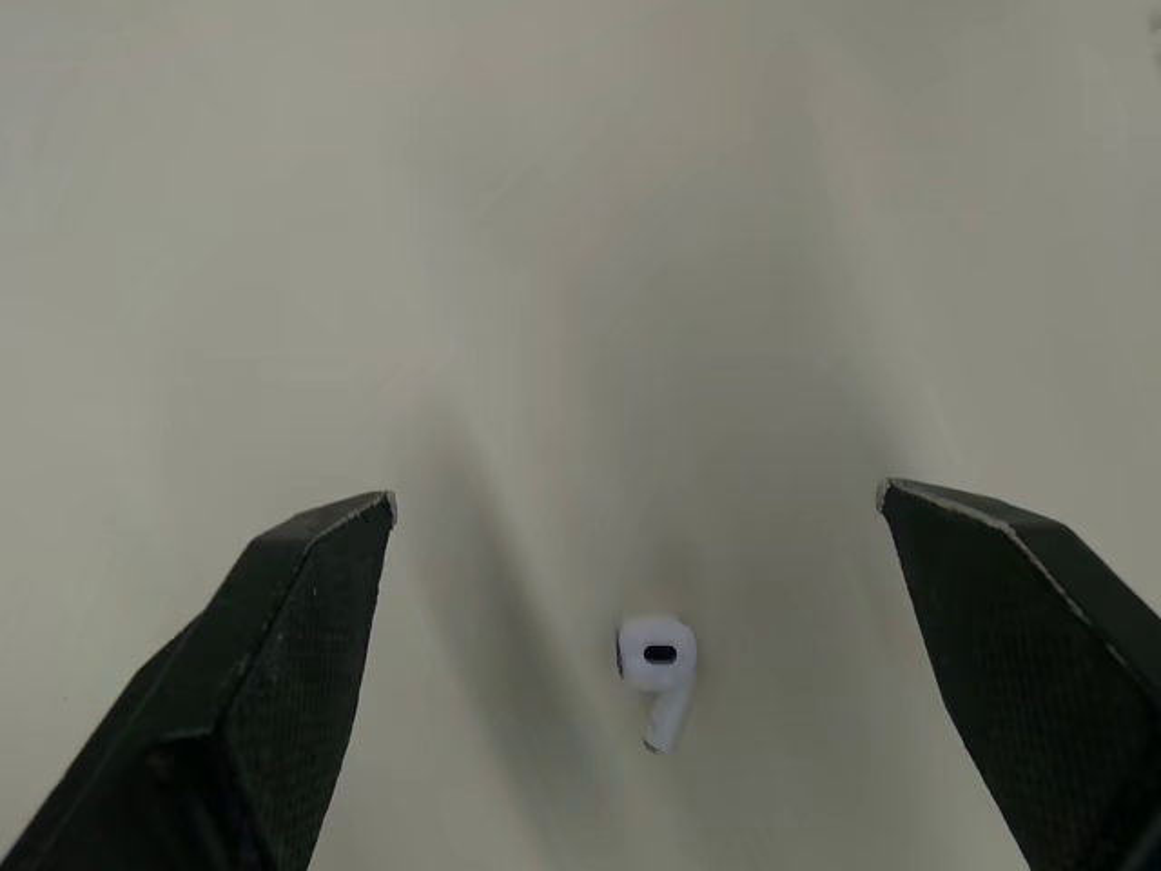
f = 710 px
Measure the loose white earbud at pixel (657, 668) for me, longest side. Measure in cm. Tip to tip, the loose white earbud at pixel (657, 668) measures about 2.7 cm.
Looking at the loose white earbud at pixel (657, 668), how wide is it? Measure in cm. Width-wise, the loose white earbud at pixel (657, 668) comes in at 1.3 cm.
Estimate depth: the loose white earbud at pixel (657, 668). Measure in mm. The camera sees the loose white earbud at pixel (657, 668) at a depth of 133 mm.
